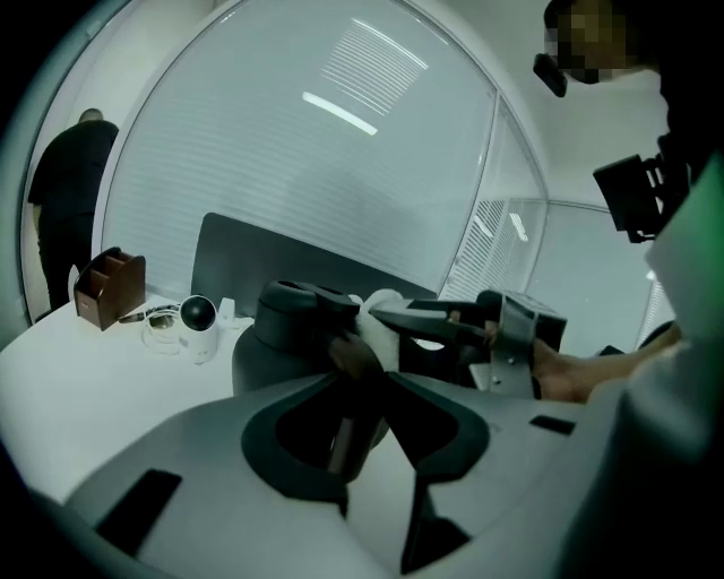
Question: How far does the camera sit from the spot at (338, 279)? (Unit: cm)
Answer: 47.7 cm

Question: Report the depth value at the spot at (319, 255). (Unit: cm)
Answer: 43.0 cm

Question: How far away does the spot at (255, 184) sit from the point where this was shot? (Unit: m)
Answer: 0.343 m

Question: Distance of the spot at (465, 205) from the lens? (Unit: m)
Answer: 0.625 m

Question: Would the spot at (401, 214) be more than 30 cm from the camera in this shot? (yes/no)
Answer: Yes

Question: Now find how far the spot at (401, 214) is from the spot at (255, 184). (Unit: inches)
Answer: 17.0 in

